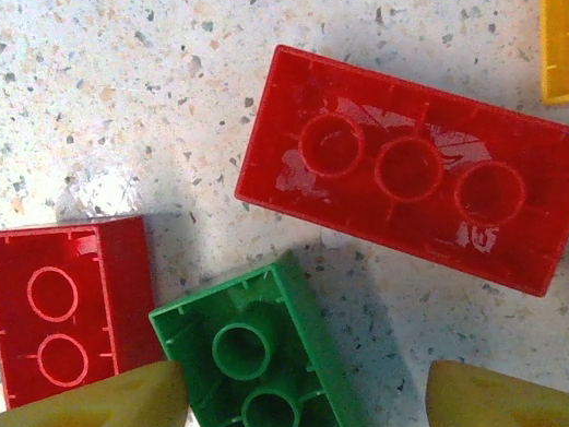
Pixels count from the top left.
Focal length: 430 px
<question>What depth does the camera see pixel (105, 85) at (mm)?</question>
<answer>116 mm.</answer>
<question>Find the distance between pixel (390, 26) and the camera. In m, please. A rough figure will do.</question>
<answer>0.10 m.</answer>
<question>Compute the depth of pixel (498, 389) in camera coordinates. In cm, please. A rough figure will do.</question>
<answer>7 cm.</answer>
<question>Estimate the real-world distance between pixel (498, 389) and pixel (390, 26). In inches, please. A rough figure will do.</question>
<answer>3 in.</answer>
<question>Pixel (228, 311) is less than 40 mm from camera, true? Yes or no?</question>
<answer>No.</answer>
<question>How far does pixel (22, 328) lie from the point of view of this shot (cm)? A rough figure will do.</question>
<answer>11 cm.</answer>
